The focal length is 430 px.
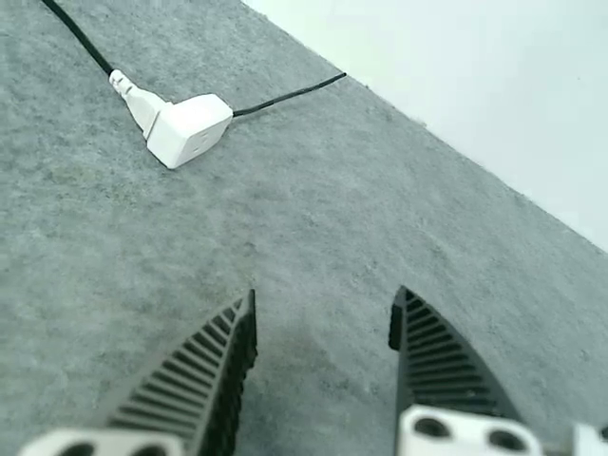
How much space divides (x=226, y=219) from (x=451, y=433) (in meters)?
0.14

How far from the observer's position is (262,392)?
174mm

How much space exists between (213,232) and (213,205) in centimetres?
1.4

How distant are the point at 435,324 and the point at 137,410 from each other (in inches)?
2.78

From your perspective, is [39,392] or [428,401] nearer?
[428,401]

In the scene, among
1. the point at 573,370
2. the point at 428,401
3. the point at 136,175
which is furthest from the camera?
the point at 573,370

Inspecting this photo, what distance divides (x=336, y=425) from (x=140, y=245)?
0.11 metres

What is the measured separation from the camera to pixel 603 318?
351 millimetres

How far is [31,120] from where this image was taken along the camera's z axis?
0.586 ft

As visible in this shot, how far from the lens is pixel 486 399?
8.5cm

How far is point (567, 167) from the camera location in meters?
0.39

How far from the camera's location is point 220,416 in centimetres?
9.0

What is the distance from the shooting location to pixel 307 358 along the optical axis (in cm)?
19.0

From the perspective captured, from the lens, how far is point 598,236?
17.13 inches

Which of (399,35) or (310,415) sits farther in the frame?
(399,35)

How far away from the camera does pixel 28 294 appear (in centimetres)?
14.8

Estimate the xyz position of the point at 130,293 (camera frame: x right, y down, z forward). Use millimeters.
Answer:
(-59, 24, 156)

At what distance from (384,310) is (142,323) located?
124 millimetres

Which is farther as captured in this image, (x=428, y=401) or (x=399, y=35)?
(x=399, y=35)

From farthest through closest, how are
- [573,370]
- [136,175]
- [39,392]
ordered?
[573,370], [136,175], [39,392]

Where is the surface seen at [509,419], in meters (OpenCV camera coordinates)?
(0.040, 0.035, 0.079)

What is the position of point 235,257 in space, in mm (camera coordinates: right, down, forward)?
(-27, 14, 195)

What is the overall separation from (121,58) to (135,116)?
0.04m
